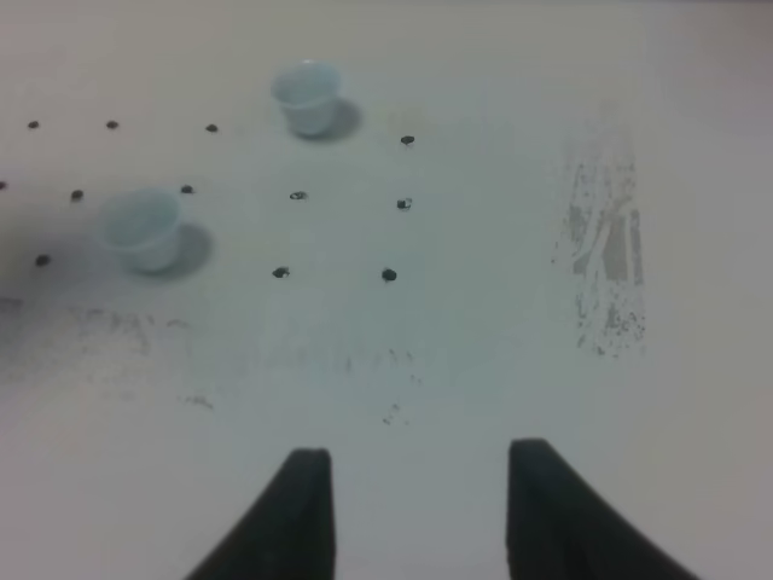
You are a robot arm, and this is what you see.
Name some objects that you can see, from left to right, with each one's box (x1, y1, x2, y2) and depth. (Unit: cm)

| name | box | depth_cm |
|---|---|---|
| light blue cup | [97, 188, 181, 273] | 48.1 |
| light blue cup | [272, 60, 341, 137] | 55.5 |

